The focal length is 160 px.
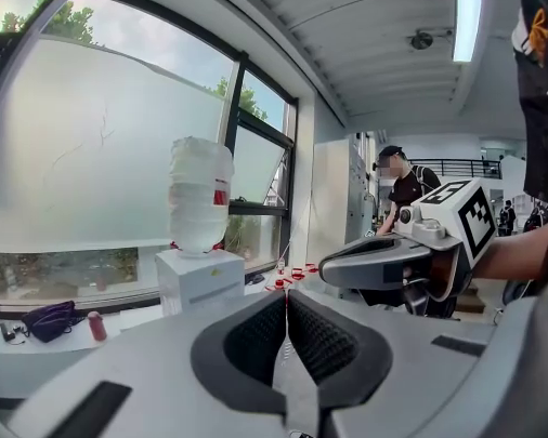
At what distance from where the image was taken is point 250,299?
92 mm

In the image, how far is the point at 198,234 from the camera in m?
0.61

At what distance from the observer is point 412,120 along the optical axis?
6.218 feet

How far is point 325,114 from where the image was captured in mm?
2039

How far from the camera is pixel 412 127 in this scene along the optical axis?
78.36 inches

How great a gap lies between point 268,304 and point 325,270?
0.274ft

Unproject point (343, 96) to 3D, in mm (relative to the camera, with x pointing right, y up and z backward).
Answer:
(1104, 1963, -2086)

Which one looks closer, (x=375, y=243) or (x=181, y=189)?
(x=375, y=243)

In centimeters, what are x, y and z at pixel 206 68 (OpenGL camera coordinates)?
(-61.7, 130.2, -105.6)

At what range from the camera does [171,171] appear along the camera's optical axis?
57.8 centimetres

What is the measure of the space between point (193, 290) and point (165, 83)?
1376mm

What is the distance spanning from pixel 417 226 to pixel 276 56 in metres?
2.00

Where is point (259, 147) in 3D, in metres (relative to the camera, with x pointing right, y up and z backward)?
(-0.161, 0.755, -1.635)

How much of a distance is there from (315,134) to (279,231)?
131.3cm

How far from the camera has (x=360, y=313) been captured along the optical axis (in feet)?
0.23

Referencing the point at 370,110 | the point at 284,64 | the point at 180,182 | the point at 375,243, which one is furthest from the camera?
the point at 370,110

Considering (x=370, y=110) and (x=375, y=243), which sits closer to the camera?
(x=375, y=243)

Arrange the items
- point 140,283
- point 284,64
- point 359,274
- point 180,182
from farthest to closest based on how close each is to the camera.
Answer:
point 284,64
point 140,283
point 180,182
point 359,274

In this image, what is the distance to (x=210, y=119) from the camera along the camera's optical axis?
3.932 feet

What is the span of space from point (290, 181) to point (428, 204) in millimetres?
1891

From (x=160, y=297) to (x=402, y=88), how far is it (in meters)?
3.33

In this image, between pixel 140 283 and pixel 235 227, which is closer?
pixel 140 283

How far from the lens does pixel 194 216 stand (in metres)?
0.59
